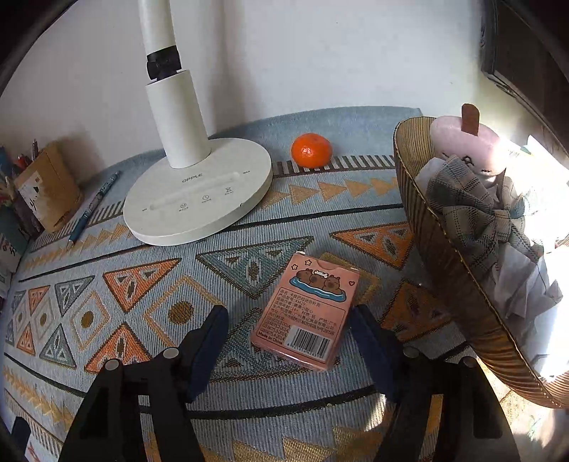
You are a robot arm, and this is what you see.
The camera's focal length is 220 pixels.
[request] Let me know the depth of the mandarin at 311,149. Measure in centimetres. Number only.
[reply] 19.2
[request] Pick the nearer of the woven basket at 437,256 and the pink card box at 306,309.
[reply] woven basket
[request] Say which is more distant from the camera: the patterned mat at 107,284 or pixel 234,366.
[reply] patterned mat at 107,284
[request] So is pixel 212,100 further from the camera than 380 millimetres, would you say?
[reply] no
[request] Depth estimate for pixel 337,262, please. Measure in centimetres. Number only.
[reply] 14.6
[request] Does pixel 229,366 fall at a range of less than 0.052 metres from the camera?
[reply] no
